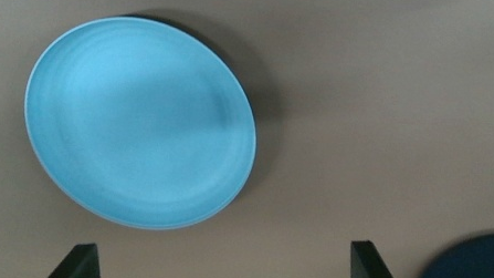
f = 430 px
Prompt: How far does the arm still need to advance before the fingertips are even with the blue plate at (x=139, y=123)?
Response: I'd say 222 mm.

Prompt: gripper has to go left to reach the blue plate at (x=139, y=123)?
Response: Yes.

